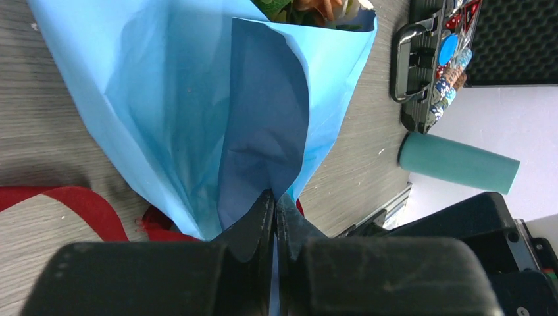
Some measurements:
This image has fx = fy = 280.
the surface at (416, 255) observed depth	1.3in.
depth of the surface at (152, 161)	5.7in.
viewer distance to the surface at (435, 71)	19.1in.
